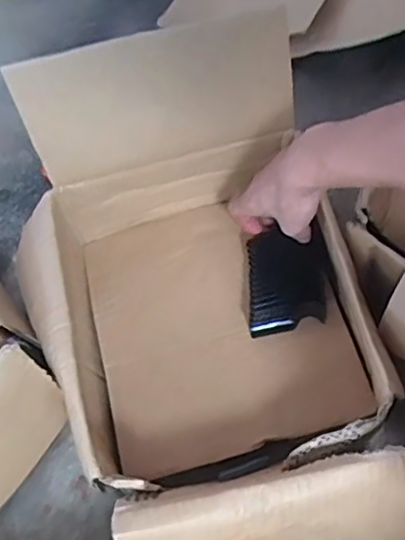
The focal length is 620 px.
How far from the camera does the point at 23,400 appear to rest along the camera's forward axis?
0.623 metres

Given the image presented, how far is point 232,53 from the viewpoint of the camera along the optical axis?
61.5cm

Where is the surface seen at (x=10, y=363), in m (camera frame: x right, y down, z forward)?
(-0.179, 0.089, 0.593)

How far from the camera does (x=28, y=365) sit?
1.996 ft

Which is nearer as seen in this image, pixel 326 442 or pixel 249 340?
pixel 326 442

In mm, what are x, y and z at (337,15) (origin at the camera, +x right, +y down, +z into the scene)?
(193, -359, 887)

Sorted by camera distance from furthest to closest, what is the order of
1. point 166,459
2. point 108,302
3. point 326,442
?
point 108,302, point 166,459, point 326,442

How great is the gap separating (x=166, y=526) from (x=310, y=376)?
0.731ft

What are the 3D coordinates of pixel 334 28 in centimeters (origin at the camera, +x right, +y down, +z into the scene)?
(19.2, -34.7, 90.3)

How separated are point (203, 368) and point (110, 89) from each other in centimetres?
29.5

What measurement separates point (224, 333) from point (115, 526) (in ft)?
0.794

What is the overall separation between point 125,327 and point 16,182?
0.305 m

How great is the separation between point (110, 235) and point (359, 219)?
299 millimetres

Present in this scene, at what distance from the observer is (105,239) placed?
74.7cm

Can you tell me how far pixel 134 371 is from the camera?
26.08 inches

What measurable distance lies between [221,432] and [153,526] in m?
0.148

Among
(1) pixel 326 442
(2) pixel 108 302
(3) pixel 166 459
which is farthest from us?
(2) pixel 108 302

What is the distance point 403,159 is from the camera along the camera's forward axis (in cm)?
44.4

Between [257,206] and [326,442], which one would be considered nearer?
[326,442]

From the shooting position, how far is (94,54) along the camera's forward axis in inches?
23.13

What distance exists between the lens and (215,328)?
2.222 ft

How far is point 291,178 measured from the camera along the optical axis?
1.828 feet
